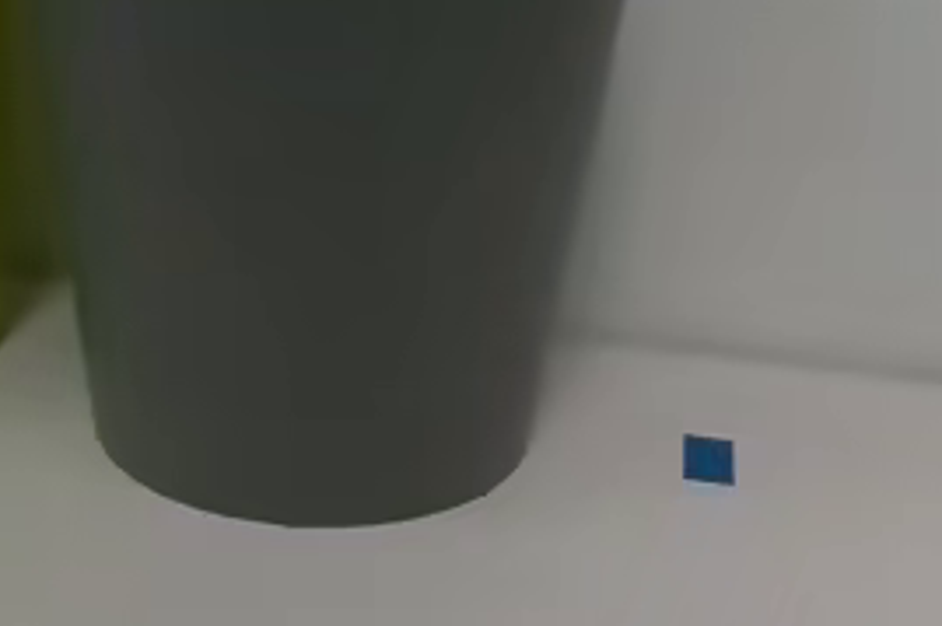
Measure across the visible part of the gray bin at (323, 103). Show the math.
Actual size: about 16.6 cm
Opposite edges: (38, 97), (581, 159)
Size in the image = sqrt((581 - 38)^2 + (159 - 97)^2) = 547 px
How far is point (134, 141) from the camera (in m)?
0.389
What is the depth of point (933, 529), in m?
0.496
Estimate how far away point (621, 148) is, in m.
0.580
